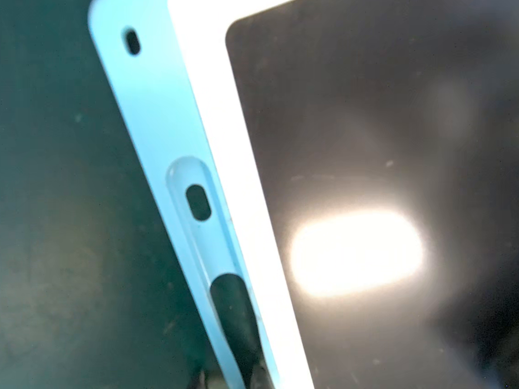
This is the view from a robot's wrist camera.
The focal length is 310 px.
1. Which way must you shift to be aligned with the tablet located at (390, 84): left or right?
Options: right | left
right
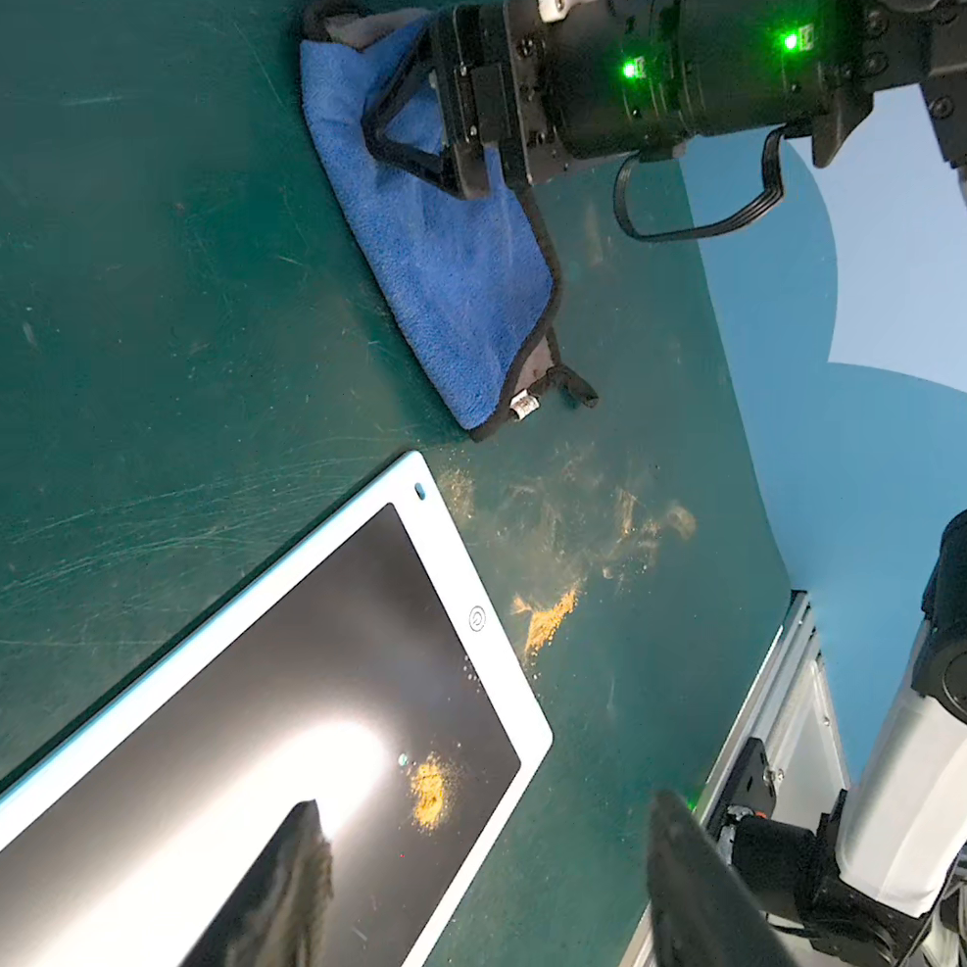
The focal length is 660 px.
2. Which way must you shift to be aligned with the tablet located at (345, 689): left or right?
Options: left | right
left
